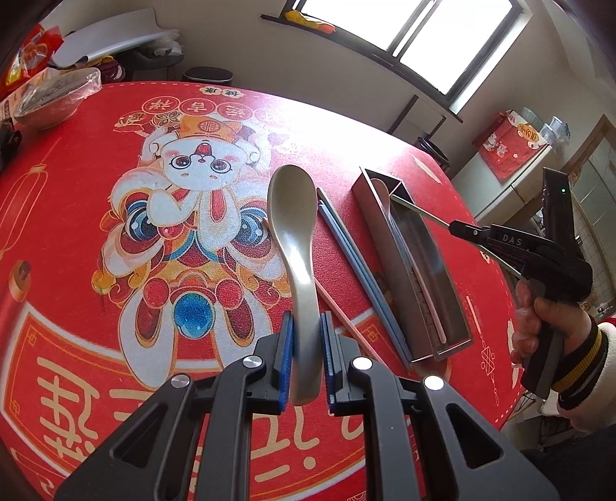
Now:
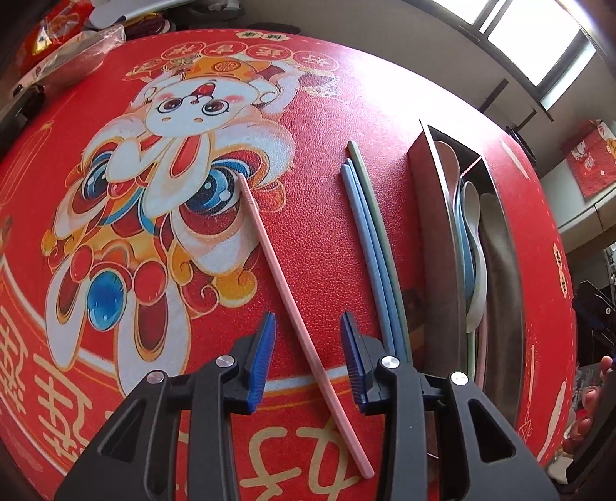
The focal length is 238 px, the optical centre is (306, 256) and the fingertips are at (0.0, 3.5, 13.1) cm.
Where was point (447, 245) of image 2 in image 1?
[391, 244]
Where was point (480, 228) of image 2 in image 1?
[409, 226]
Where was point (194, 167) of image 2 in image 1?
[229, 213]
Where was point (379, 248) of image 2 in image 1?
[354, 252]
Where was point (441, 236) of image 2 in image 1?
[386, 239]
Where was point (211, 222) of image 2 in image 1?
[257, 250]
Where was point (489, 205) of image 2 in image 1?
[411, 210]
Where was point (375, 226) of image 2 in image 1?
[347, 239]
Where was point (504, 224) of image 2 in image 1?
[424, 223]
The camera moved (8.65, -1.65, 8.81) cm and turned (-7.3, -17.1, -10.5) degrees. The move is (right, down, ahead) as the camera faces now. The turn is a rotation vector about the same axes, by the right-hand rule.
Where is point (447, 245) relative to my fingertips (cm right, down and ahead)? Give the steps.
Match in image 1: (391, 244)
Lens distortion: too large to triangulate
Depth by eye: about 13.8 cm
Right of the camera: about 9.4 cm
Down from the camera: about -0.7 cm
Offset = (right, down, depth) - fingertips = (9.4, -0.7, 13.8) - (0.0, 3.5, 13.1) = (9.4, -4.2, 0.7) cm
Is that point where the fingertips would close? no
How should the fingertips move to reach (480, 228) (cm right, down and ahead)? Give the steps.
Match in image 1: (409, 226)
Lens distortion: too large to triangulate
Depth by eye: about 19.3 cm
Right of the camera: about 17.7 cm
Down from the camera: about -2.8 cm
Offset = (right, down, depth) - fingertips = (17.7, -2.8, 19.3) - (0.0, 3.5, 13.1) = (17.7, -6.3, 6.2) cm
Is that point where the fingertips would close? no
